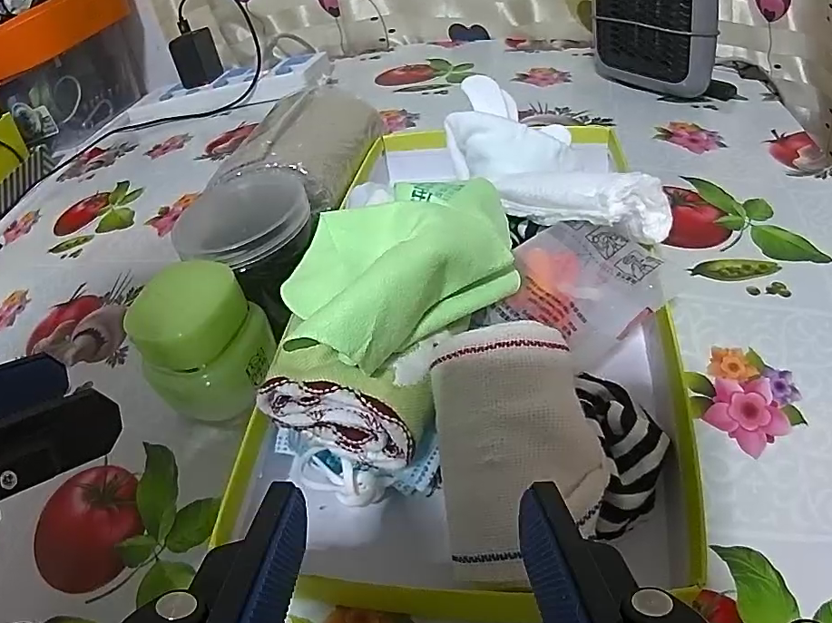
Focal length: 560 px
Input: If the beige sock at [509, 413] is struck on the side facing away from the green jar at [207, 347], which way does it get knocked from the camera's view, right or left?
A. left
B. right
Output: A
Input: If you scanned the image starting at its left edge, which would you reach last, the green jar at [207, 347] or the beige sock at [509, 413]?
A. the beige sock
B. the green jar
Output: A
